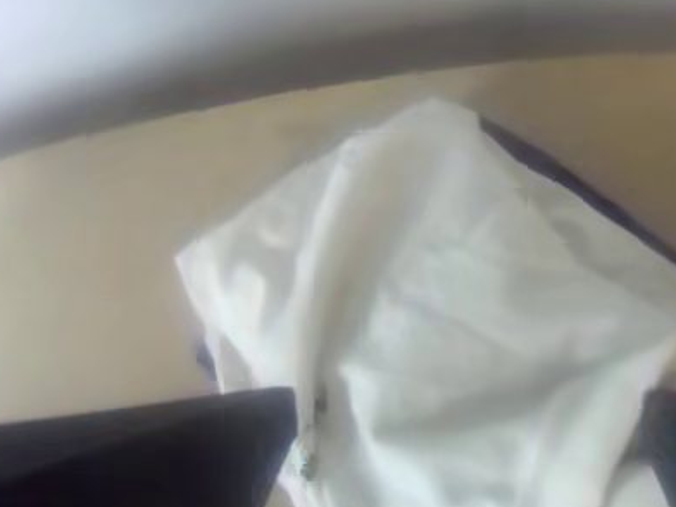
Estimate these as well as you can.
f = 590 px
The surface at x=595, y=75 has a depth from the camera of 37 centimeters.
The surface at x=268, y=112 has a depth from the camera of 46 centimeters.
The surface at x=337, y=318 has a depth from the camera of 28 centimeters.
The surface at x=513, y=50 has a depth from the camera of 61 centimeters.
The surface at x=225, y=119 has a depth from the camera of 47 centimeters.
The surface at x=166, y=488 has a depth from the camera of 7 centimeters.
